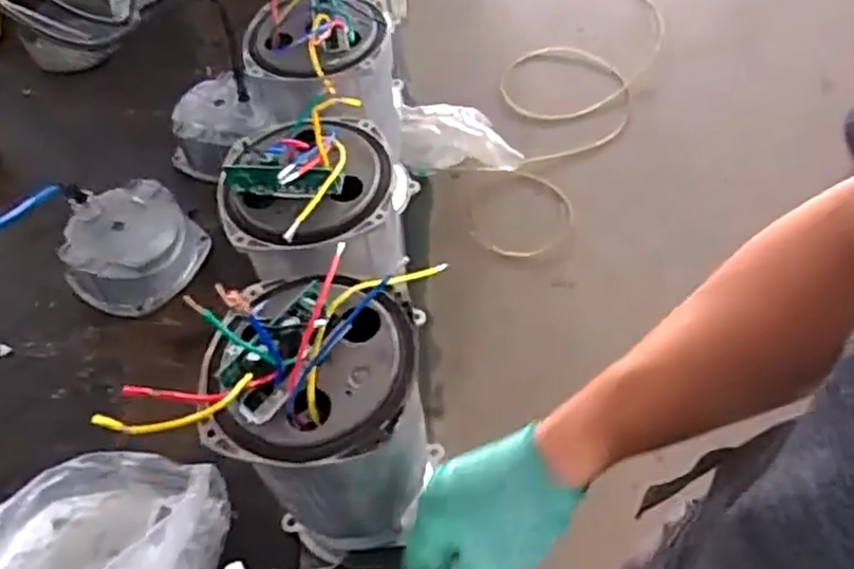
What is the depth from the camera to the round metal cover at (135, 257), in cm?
77.5
